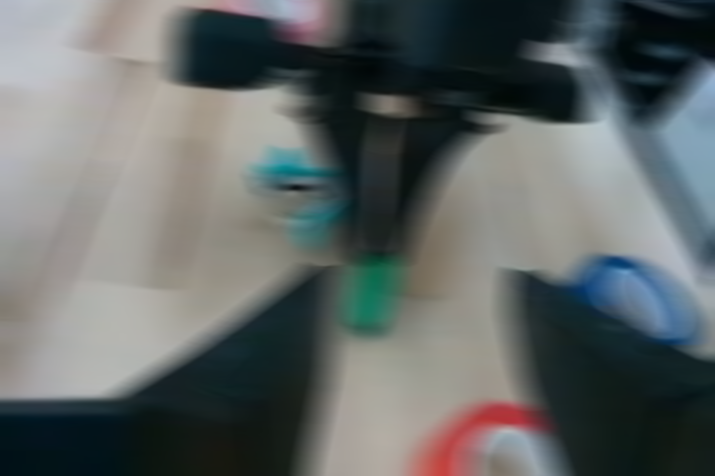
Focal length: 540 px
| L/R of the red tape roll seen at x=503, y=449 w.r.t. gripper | right |
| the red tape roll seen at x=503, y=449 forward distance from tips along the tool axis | 6.8 cm |
